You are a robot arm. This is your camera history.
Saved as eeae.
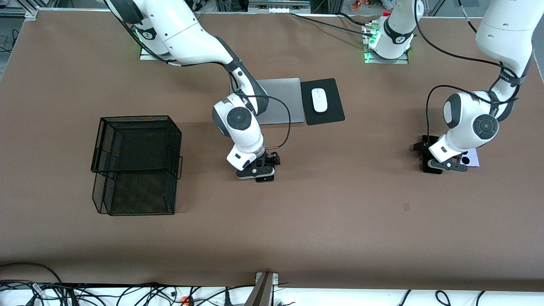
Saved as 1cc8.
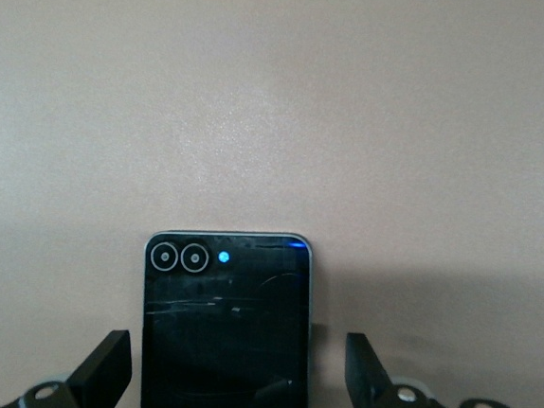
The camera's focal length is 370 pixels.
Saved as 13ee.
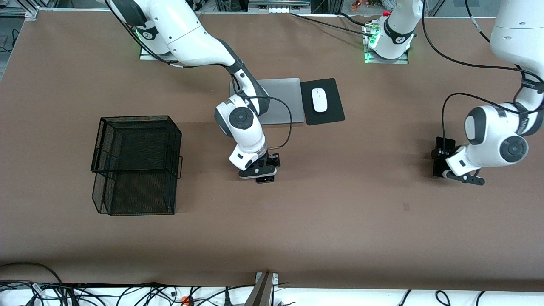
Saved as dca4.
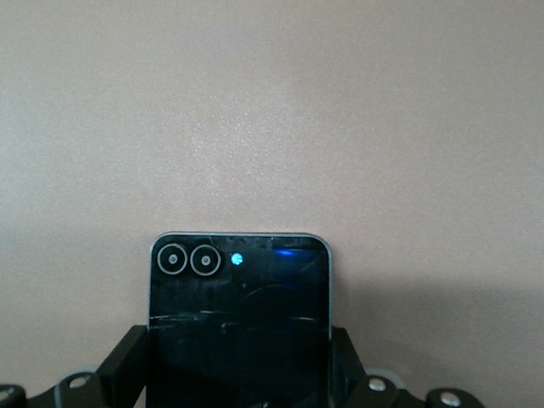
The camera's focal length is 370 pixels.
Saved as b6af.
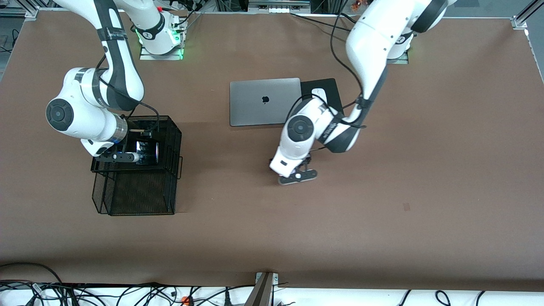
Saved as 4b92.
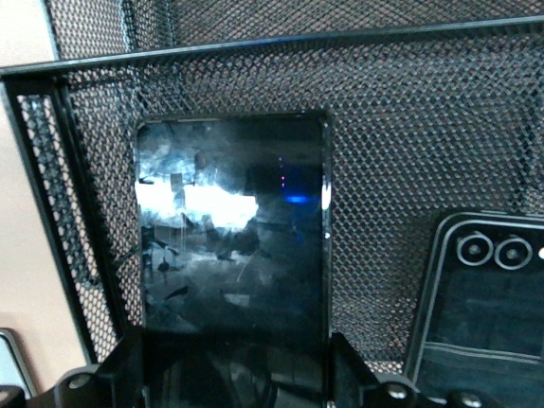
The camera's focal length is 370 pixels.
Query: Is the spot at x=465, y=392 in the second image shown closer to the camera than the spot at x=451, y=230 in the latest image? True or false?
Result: false
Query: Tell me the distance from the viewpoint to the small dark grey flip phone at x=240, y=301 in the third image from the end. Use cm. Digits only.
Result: 14.4
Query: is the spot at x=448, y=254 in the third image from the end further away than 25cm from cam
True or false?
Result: false
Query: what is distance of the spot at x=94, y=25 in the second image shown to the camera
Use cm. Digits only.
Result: 18.3
